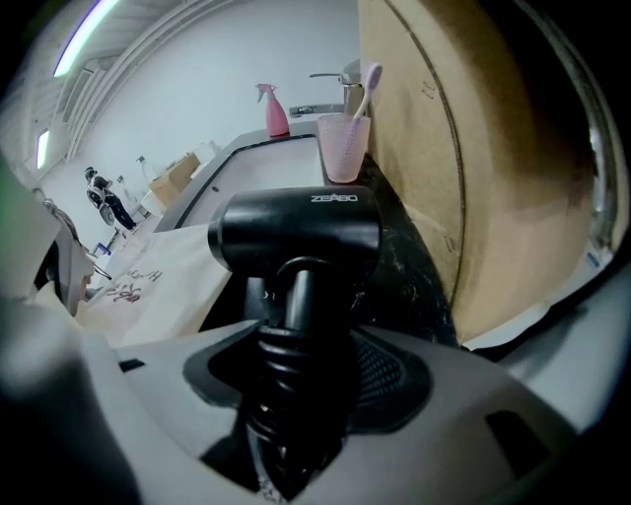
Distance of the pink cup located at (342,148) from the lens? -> about 18.9 centimetres
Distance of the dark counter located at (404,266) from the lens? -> about 14.2 centimetres
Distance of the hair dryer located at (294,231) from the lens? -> about 8.9 centimetres
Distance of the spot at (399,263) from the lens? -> about 14.5 centimetres
